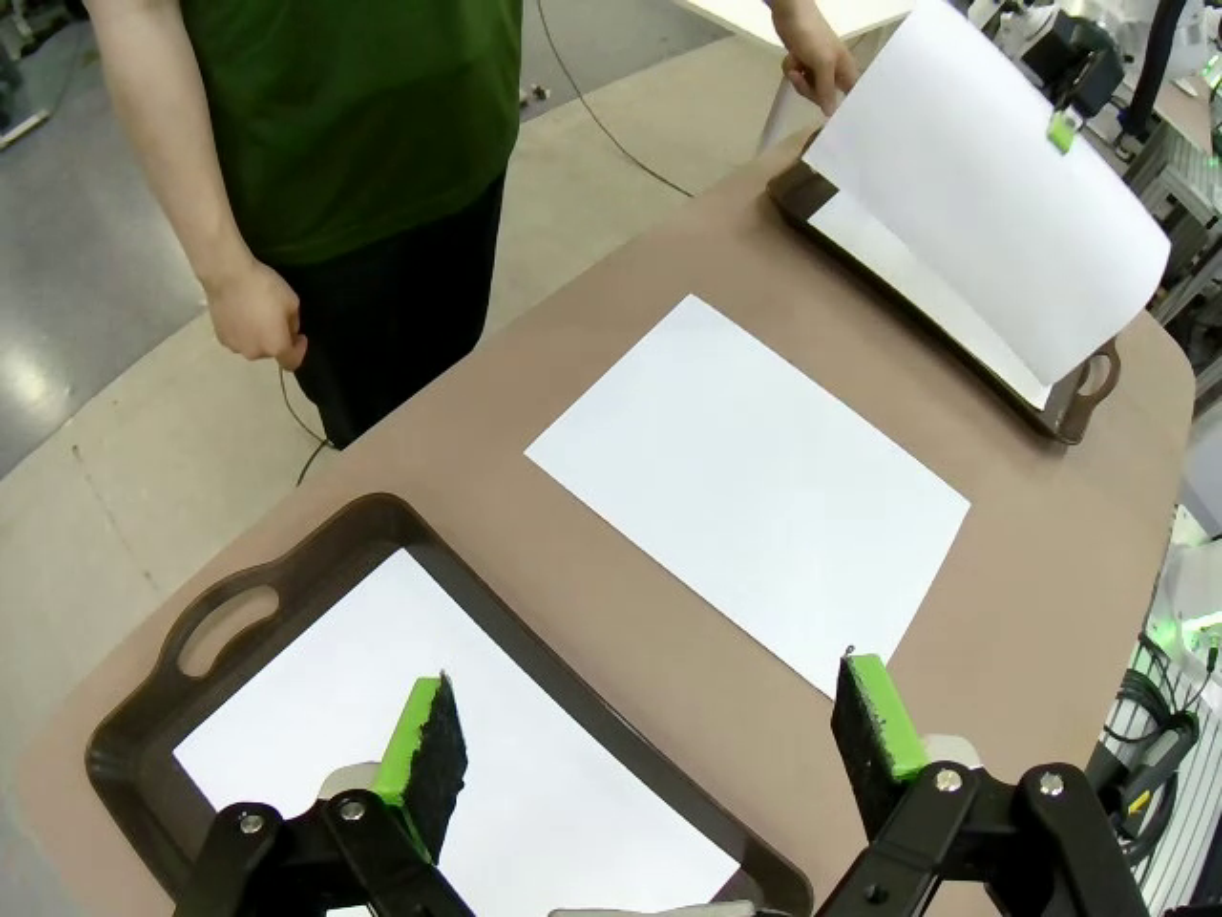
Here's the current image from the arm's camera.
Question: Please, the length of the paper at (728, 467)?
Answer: 29.6 centimeters

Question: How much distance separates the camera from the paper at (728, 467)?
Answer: 50.3 centimeters

